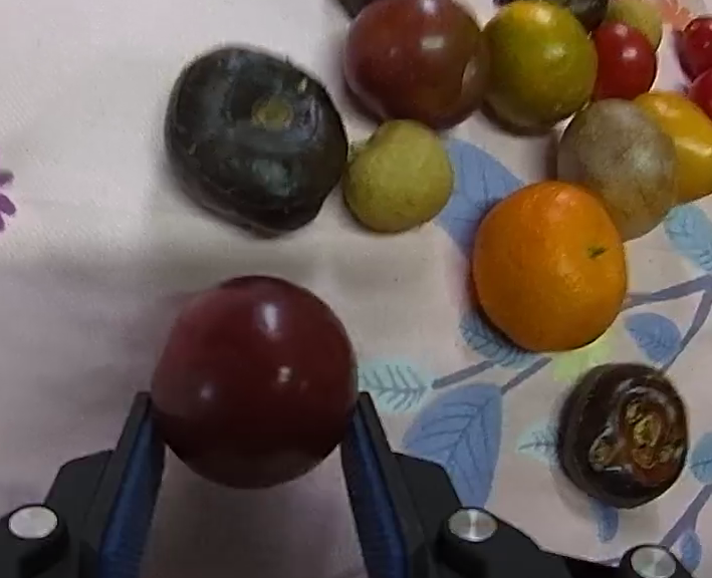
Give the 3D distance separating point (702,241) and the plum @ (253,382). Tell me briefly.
Approximately 19.8 cm.
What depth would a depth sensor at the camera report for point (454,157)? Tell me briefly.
About 18.1 cm from the camera.
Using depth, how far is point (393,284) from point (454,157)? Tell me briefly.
About 4.6 cm apart.
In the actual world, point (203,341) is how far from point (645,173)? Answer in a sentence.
I get 13.0 cm.
